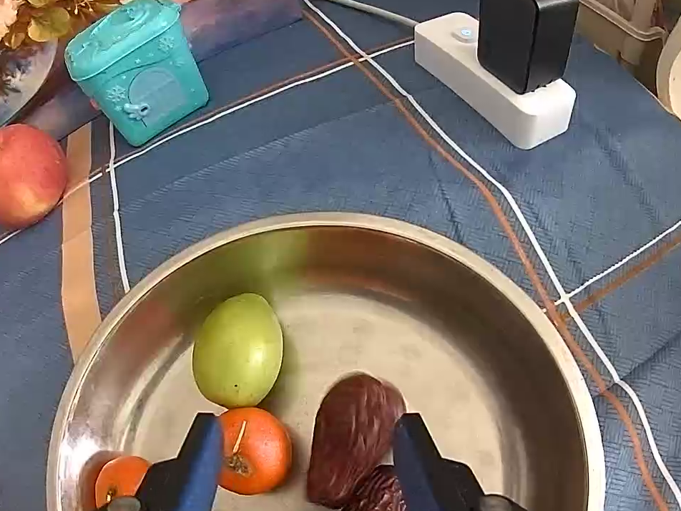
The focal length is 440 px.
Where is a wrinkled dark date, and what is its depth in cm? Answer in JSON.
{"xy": [360, 409], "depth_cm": 15.9}
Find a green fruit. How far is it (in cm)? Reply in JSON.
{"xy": [237, 351], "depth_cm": 17.3}
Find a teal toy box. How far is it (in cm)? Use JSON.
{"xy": [134, 61], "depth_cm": 23.0}
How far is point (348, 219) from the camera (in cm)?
18.8
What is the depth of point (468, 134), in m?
0.233
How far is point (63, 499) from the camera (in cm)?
16.6
